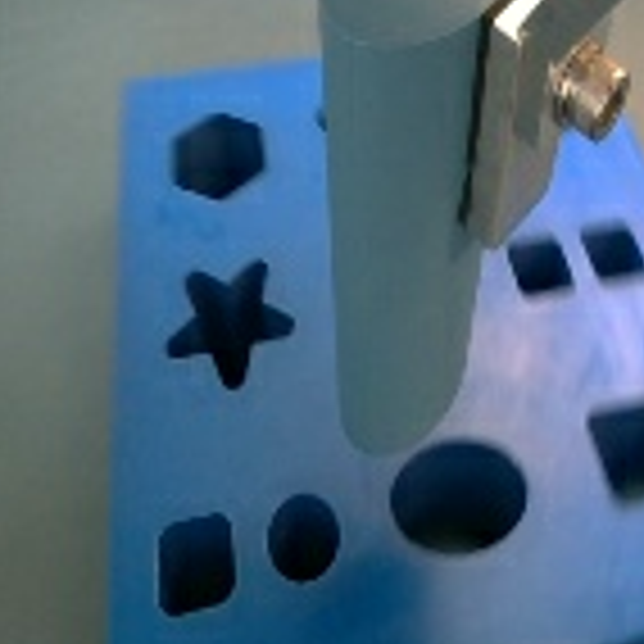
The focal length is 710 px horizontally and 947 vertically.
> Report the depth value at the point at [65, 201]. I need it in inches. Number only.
14.7
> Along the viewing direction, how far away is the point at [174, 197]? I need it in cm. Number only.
30.0
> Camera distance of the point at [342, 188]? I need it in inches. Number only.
5.4
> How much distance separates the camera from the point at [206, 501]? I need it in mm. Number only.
234
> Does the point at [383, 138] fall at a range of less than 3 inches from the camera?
nope
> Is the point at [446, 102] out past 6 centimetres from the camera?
yep
